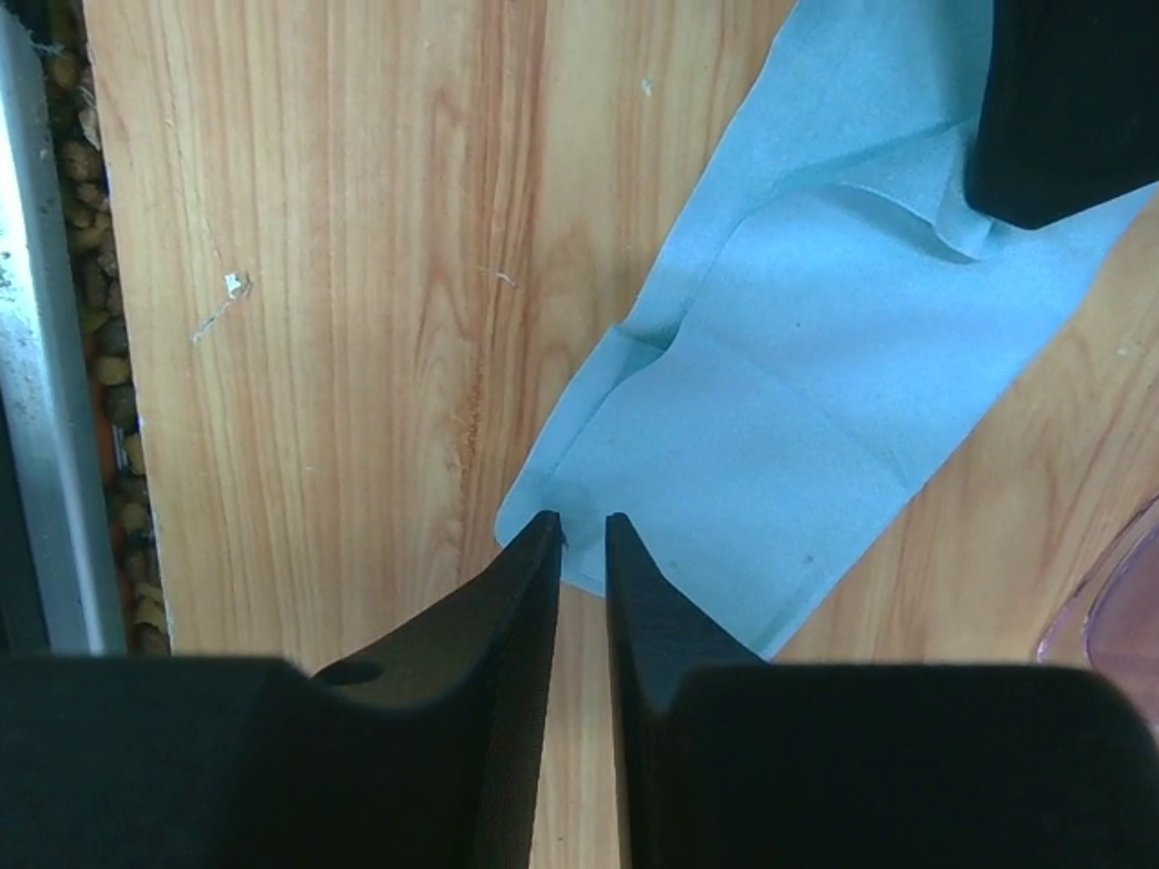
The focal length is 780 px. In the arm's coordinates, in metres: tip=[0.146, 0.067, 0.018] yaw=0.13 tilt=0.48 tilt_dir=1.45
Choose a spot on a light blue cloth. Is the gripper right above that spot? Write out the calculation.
Light blue cloth: at (850, 308)
Spot straight below the gripper: (575, 511)
Offset right in the image ≈ 0.050 m
Offset up in the image ≈ 0.042 m
Image right, in the arm's axes = (cos(yaw), sin(yaw)) = (cos(0.13), sin(0.13)) = (0.992, 0.130)
Image up, in the arm's axes = (-sin(yaw), cos(yaw)) = (-0.130, 0.992)
Move = offset right × image right + offset up × image up = 0.050 × (0.992, 0.130) + 0.042 × (-0.130, 0.992) = (0.044, 0.048) m
Goal = tip + move = (0.146, 0.067) + (0.044, 0.048) = (0.190, 0.115) m
Length of the move = √(0.044² + 0.048²) = 0.065 m
Lined up (within 0.02 m)? 0.065 ≥ 0.02, so no
